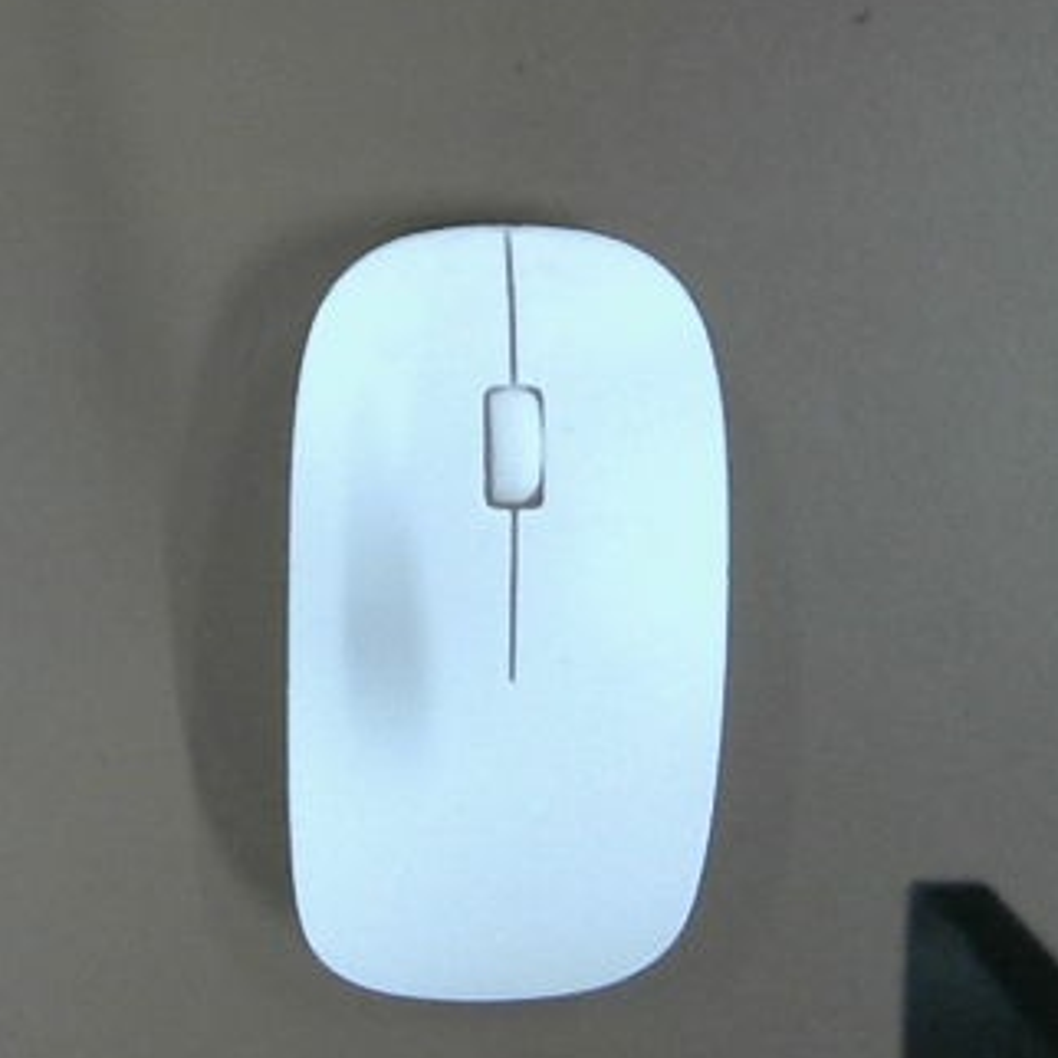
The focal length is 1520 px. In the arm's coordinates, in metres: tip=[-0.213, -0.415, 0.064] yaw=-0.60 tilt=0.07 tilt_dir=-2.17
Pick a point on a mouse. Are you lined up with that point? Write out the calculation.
Mouse: at (504, 671)
Spot straight below the gripper: (409, 750)
Gap right in the picture ≈ 0.013 m
Gap up in the picture ≈ 0.011 m
Picture right, in the arm's axes = (cos(yaw), sin(yaw)) = (cos(-0.60), sin(-0.60)) = (0.825, -0.565)
Picture up, in the arm's axes = (-sin(yaw), cos(yaw)) = (0.565, 0.825)
Move = gap right × picture right + gap up × picture up = 0.013 × (0.825, -0.565) + 0.011 × (0.565, 0.825) = (0.017, 0.002) m
Target = tip + move = (-0.213, -0.415) + (0.017, 0.002) = (-0.196, -0.413) m
Distance to move = √(0.017² + 0.002²) = 0.017 m
Lined up (within 0.02 m)? 0.017 < 0.02, so yes
